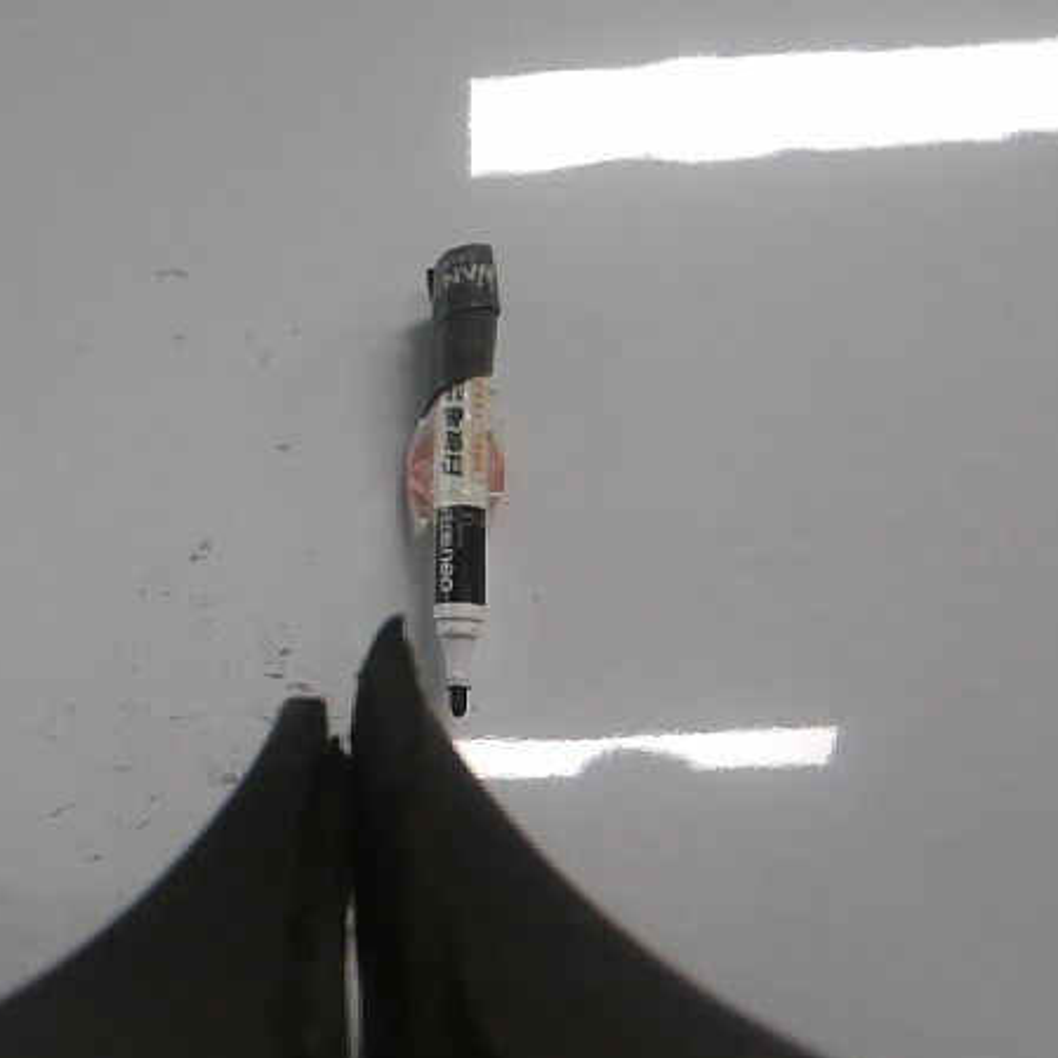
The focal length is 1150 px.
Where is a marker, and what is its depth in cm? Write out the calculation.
Pixel: (460, 283)
Edge pixels: (459, 248), (465, 710)
Span in pixels = sqrt((465 - 459)^2 + (710 - 248)^2) = 462 px
Actual span ≈ 13.4 cm
Distance from the camera = focal length * actual span / span in pixels = 1150 * 13.4 / 462 = 33.4 cm
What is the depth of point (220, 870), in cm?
8.6
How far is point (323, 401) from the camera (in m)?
0.360
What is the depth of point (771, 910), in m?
0.321
